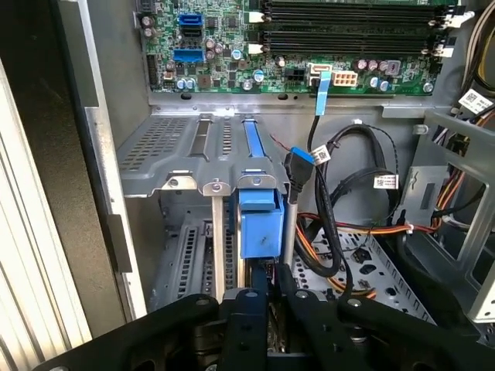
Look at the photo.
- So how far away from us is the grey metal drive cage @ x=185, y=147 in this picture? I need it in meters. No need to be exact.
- 0.19 m
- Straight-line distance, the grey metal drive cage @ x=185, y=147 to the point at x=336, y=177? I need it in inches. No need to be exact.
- 7 in
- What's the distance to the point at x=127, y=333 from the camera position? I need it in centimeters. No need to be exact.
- 9 cm
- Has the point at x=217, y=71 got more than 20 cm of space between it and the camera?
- yep
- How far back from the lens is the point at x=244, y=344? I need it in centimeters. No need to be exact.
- 8 cm
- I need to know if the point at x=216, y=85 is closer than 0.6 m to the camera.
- yep
